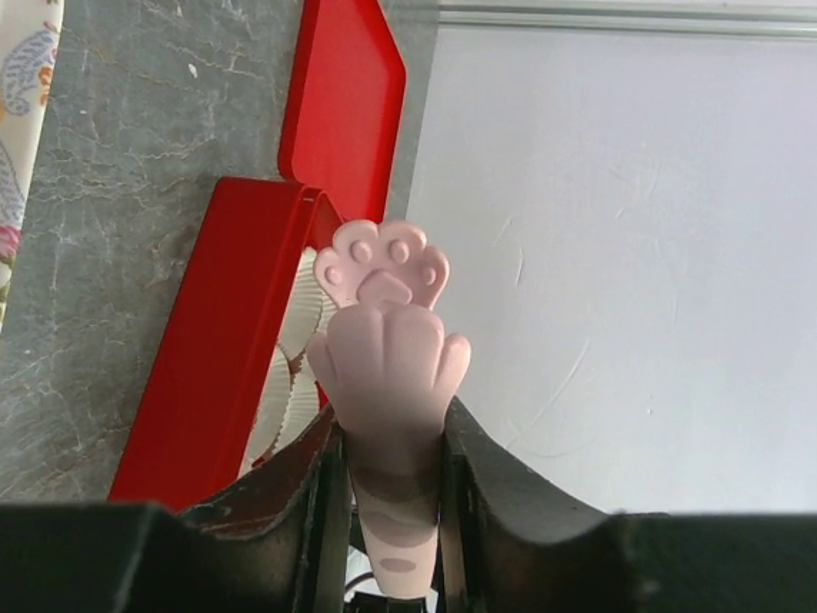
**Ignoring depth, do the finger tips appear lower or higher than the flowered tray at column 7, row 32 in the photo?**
lower

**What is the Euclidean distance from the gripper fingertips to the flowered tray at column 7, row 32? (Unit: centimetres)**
18.5 centimetres

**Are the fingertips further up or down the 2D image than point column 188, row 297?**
down

